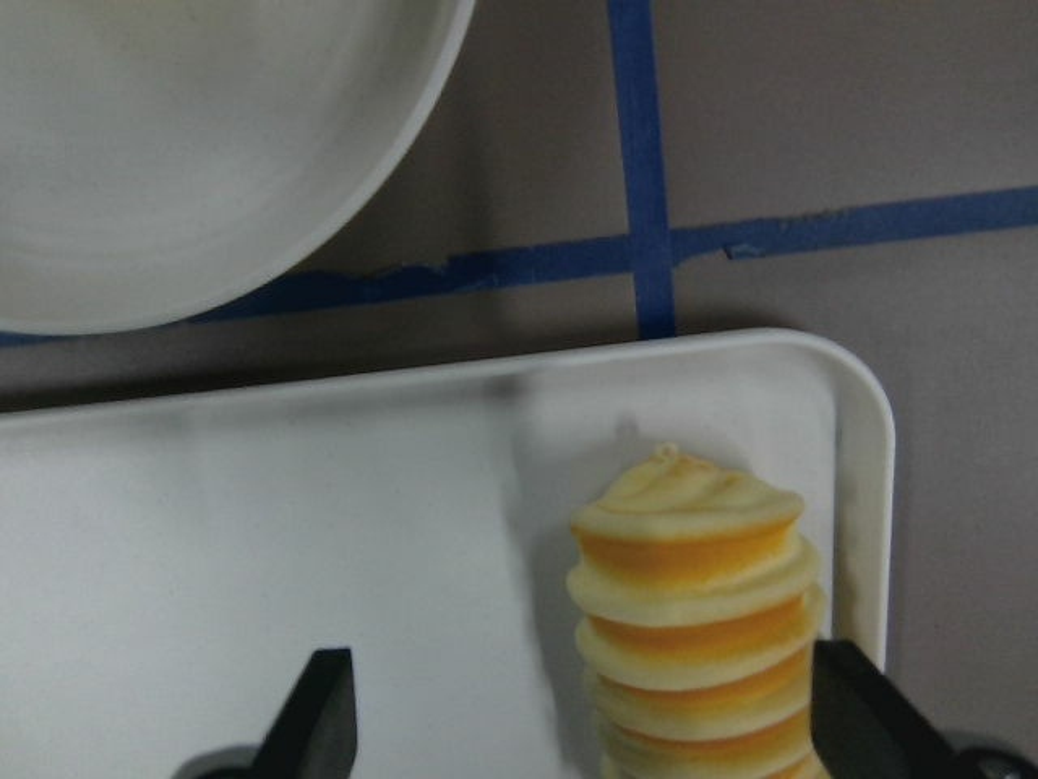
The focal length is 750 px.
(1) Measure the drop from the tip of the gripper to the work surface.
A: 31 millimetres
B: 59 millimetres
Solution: B
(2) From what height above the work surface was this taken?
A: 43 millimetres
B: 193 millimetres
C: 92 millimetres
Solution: B
